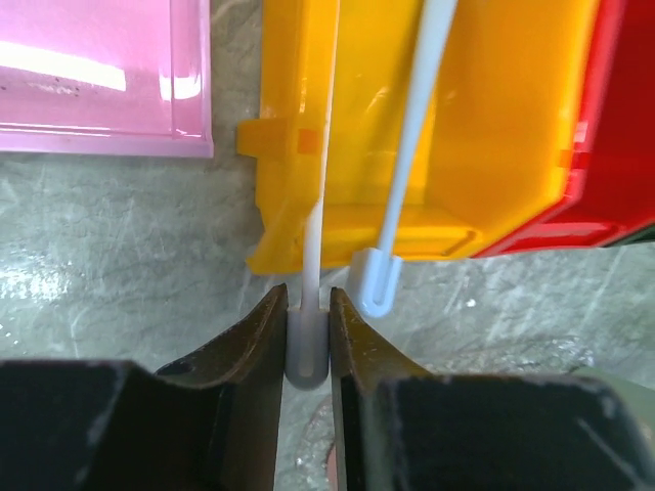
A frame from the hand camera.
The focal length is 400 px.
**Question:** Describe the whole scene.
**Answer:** A black gripper holds a long, pale, thin-handled tool over a yellow plastic container, and another pale tool leans across the container's edge. A pink tray is on the left and a red container is on the right. Everything is on a scuffed, shiny grey surface.

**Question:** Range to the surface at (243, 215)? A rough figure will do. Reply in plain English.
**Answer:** In camera coordinates, the surface at (243, 215) has a depth of 19 cm.

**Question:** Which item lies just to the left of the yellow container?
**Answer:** A pink plastic tray

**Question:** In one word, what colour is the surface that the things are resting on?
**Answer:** Grey

